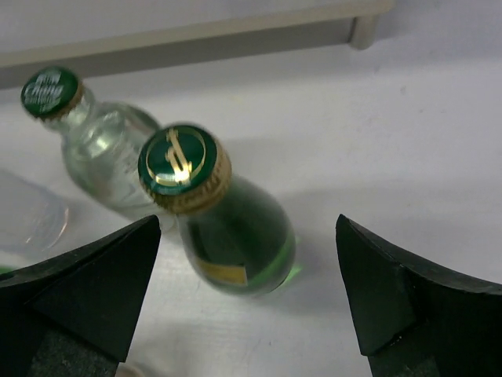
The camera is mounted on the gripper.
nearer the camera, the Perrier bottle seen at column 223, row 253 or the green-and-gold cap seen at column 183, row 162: green-and-gold cap
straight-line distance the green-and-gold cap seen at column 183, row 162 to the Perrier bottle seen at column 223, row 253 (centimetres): 6.2
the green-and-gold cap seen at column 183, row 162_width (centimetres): 2.8
